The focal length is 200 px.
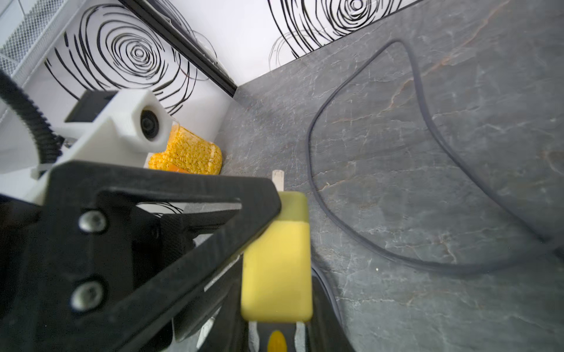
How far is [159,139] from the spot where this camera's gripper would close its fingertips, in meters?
0.119

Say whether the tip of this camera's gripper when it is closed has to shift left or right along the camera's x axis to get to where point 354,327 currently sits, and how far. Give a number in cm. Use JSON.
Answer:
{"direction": "right", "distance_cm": 7.1}

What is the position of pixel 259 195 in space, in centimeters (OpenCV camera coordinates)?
(-0.7, 0.8, 7.9)

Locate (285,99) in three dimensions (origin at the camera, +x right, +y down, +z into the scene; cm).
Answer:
(1.8, -14.7, 41.0)

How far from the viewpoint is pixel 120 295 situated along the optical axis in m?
0.064

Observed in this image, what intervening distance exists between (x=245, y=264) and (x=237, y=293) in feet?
0.049

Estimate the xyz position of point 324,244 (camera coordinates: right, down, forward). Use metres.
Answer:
(0.057, 0.075, 0.231)

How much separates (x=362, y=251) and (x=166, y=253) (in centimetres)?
17.7

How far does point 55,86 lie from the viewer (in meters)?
0.416

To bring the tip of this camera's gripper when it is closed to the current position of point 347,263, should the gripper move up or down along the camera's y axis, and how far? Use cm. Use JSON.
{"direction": "down", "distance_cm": 3.5}

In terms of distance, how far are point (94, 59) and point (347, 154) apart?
593 mm

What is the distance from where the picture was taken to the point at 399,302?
0.545 feet

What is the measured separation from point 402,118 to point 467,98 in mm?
55

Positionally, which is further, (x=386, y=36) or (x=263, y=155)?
(x=263, y=155)

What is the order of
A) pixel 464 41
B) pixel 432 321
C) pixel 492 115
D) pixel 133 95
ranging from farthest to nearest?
pixel 464 41, pixel 492 115, pixel 432 321, pixel 133 95

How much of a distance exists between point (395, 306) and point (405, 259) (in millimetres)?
37

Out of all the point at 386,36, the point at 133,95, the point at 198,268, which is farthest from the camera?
the point at 386,36

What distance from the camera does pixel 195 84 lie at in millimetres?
609

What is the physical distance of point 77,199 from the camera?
0.214 feet

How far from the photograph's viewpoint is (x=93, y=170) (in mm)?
71

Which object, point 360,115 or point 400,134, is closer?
point 400,134

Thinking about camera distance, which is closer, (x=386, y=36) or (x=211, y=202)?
(x=211, y=202)

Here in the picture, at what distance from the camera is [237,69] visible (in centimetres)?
61.4

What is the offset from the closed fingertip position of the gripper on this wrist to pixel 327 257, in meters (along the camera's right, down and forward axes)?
(0.057, 0.036, 0.127)

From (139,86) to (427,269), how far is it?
663 millimetres

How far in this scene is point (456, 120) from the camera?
191 mm

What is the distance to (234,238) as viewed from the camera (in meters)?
0.071
